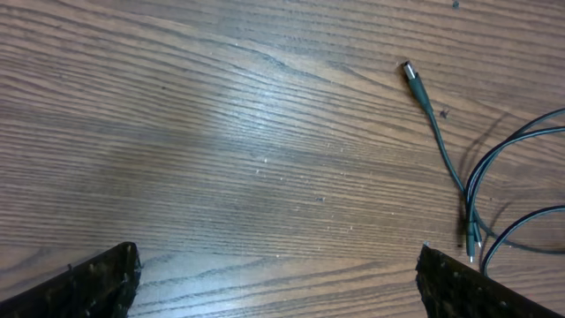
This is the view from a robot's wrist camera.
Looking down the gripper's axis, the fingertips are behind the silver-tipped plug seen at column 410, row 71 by 18.0 centimeters.
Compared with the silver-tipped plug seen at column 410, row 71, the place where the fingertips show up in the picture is lower.
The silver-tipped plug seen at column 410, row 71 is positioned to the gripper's right.
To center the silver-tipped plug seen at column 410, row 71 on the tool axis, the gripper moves 10.8 centimeters right and 3.2 centimeters up.
